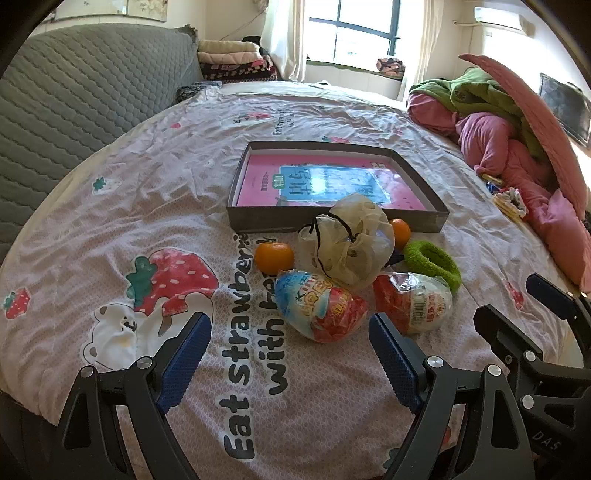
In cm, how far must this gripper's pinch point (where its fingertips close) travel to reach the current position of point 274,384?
6.9

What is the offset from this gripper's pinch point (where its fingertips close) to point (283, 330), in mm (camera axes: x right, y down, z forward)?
(-7, 30, 55)

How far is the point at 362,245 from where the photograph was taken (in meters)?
0.178

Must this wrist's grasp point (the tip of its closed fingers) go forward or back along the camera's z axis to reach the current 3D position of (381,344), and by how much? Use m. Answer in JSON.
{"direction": "back", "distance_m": 0.035}

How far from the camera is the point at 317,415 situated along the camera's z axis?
0.444 feet

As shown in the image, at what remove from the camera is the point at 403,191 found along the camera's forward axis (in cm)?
35.0

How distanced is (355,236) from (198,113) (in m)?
0.719

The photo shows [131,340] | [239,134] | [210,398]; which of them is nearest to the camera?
[210,398]

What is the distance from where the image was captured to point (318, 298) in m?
0.164

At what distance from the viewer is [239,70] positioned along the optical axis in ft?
4.486

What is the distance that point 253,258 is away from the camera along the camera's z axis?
9.09 inches

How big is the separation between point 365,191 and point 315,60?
2.823m

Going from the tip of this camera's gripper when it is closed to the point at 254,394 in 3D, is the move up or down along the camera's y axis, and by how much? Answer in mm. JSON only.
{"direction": "down", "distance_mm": 70}

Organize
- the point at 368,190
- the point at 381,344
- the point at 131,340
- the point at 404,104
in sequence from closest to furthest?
1. the point at 381,344
2. the point at 131,340
3. the point at 368,190
4. the point at 404,104

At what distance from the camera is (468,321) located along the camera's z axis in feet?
0.611

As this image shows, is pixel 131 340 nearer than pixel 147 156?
Yes

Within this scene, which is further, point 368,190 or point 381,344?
point 368,190

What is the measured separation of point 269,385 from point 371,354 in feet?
0.286

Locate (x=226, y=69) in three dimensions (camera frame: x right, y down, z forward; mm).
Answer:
(-523, -1482, 1333)

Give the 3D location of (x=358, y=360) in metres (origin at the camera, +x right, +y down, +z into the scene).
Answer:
(0.054, 0.087, 0.166)

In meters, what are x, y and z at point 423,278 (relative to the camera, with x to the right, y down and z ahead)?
(0.114, 0.022, 0.174)

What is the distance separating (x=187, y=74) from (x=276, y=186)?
4.755 feet

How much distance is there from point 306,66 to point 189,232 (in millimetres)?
2873

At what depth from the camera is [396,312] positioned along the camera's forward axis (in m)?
0.169

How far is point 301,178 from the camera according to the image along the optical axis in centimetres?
35.7

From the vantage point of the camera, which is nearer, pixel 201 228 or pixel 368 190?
pixel 201 228

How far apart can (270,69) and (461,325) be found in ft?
7.105
